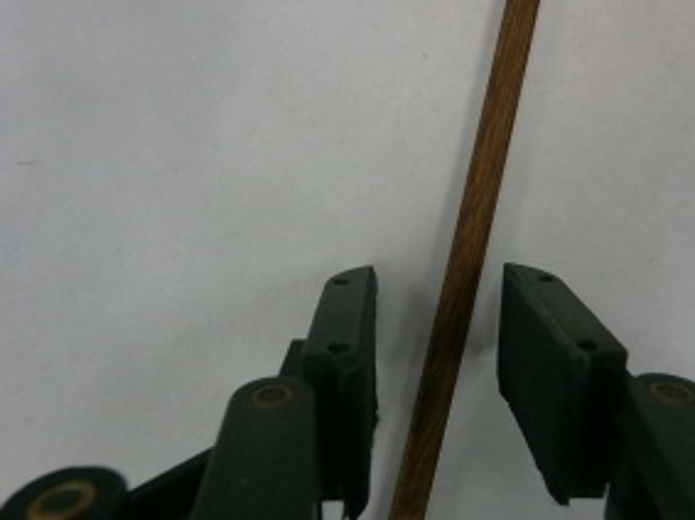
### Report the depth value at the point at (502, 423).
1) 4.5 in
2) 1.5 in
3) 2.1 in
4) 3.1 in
1

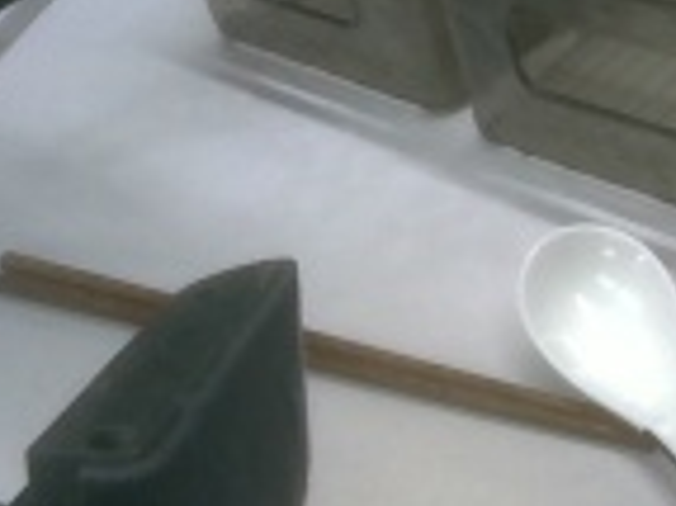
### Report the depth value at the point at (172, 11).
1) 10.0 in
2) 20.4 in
2

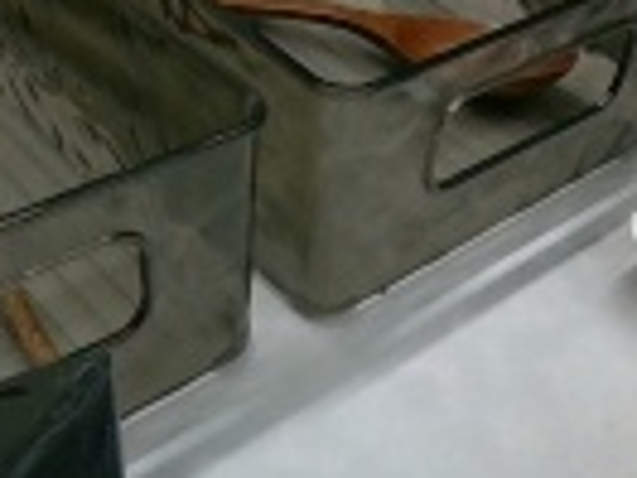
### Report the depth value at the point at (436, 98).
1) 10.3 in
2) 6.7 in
1

